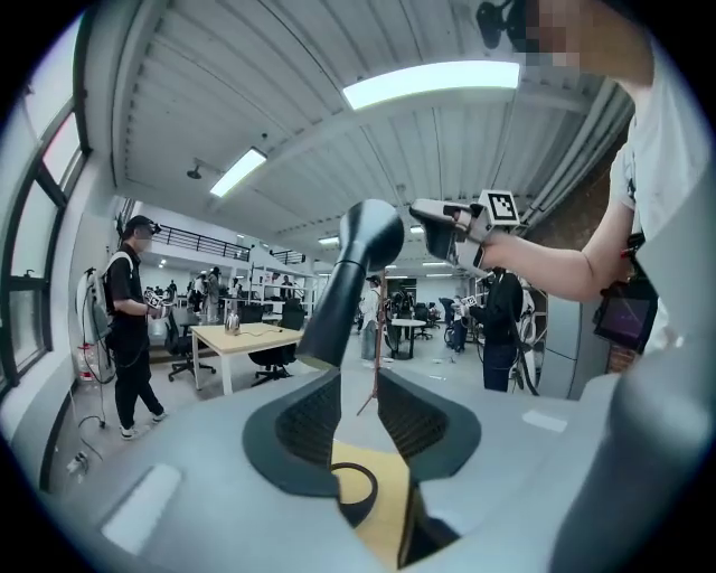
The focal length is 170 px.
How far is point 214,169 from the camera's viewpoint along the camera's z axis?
1.692m

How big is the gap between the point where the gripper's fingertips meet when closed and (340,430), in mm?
1664

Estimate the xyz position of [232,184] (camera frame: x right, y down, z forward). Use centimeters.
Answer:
(-154.4, -126.2, 165.2)

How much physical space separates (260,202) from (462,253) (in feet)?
11.335

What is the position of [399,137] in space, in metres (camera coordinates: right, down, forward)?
(0.470, -1.587, 1.445)

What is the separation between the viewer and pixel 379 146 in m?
1.596

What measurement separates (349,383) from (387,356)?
138.5cm

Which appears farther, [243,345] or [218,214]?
[218,214]

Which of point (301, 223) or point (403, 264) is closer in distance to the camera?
point (301, 223)

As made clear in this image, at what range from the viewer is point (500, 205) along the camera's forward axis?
22.1 cm

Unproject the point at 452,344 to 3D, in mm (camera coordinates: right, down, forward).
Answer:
(2483, 1525, 3897)

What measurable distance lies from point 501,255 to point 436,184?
2.552 metres

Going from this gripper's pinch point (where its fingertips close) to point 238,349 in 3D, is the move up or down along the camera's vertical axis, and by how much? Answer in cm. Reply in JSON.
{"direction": "down", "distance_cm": 44.1}

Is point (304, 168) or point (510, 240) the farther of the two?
point (304, 168)

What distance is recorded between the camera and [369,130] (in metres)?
1.391

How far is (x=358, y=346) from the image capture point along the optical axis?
3.966 m

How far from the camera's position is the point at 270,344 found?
1380mm

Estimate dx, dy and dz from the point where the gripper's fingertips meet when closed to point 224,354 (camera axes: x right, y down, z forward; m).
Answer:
(-0.961, 0.449, 0.887)

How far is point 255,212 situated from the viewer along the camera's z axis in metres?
3.050

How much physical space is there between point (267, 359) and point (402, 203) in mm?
3106

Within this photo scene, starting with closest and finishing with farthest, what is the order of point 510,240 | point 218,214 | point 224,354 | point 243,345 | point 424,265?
point 510,240
point 224,354
point 243,345
point 218,214
point 424,265

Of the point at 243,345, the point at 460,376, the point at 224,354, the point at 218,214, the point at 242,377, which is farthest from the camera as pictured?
the point at 218,214

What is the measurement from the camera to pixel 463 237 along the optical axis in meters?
0.274

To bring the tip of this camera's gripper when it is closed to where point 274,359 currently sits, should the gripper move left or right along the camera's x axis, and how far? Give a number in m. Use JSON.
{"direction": "left", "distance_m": 0.923}

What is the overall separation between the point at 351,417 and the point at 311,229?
3622 mm

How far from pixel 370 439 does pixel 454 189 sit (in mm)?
3264

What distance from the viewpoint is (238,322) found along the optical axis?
147.7 cm
